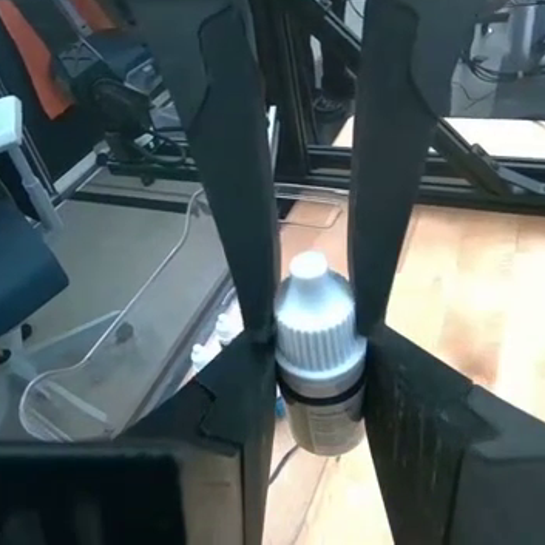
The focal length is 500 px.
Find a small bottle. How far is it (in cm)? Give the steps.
Location: (320, 343)
Edges: (277, 353), (365, 353)
Span in pixels = 365 - 277 = 88 px
Physical span ≈ 1.6 cm
Distance from the camera = focal length * physical span / span in pixels = 500 * 1.6 / 88 = 9.1 cm
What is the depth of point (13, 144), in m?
1.060
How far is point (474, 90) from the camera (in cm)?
226.4
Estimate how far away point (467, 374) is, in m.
0.373
